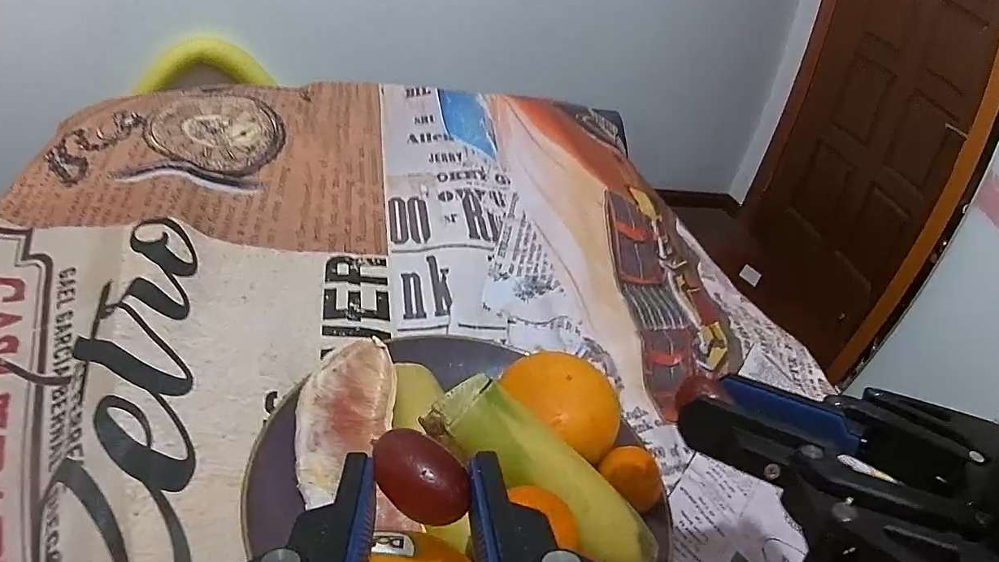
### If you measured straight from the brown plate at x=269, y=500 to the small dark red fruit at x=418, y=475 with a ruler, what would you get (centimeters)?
10.3 centimetres

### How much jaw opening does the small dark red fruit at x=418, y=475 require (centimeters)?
1.9 centimetres

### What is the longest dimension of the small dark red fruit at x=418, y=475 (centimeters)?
2.8 centimetres

